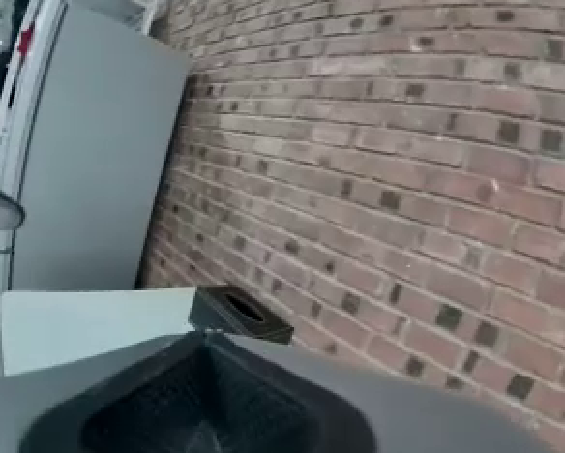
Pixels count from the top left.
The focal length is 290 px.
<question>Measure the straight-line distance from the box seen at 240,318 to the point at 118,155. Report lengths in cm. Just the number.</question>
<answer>70.1</answer>
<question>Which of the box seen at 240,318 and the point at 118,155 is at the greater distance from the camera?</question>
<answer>point at 118,155</answer>
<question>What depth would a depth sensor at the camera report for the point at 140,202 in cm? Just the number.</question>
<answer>99.9</answer>
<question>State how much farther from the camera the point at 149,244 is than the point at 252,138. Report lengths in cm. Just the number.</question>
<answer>31.4</answer>
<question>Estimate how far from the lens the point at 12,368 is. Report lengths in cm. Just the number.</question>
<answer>31.4</answer>
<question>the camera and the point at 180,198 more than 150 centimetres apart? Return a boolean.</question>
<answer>false</answer>
